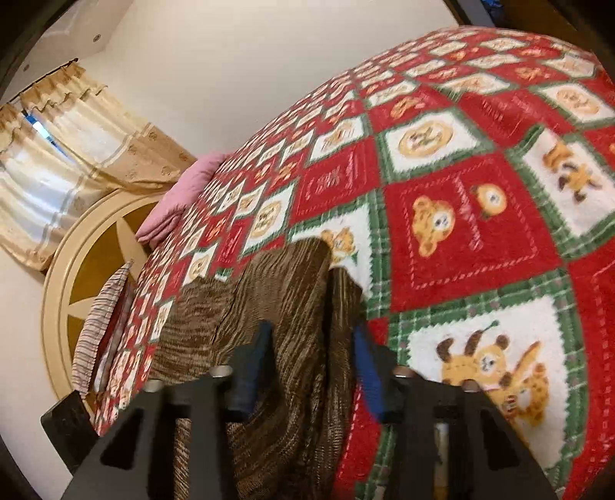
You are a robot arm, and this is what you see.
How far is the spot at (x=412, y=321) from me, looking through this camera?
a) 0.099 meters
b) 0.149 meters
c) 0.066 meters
a
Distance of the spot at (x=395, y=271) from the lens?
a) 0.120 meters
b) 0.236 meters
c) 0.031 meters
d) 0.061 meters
a
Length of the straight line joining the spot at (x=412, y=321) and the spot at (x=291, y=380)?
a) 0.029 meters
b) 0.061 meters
b
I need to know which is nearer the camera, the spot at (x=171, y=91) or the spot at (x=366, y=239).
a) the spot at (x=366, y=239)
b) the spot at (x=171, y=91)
a
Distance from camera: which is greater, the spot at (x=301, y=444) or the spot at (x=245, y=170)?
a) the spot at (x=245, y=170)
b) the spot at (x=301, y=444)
a
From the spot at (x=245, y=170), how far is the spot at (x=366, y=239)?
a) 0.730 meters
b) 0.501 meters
b
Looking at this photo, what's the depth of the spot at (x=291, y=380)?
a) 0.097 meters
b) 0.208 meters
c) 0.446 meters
a
